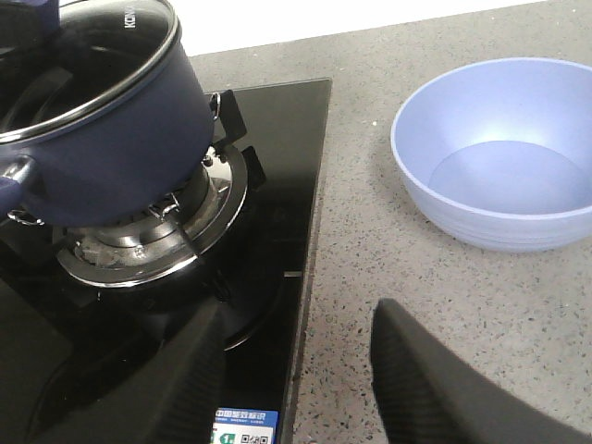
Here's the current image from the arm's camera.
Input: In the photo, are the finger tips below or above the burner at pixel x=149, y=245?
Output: The finger tips appear below the burner at pixel x=149, y=245 in the photo.
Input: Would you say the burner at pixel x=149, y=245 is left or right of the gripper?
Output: Left, as far as I can tell.
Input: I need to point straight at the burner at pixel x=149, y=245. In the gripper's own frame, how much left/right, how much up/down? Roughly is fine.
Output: You'd move 0.12 m to the left and 0.08 m down.
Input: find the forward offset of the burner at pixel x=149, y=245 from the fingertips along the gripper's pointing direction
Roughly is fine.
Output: About 0.24 m.
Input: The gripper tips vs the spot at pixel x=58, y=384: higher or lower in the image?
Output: The gripper tips are higher in the image.
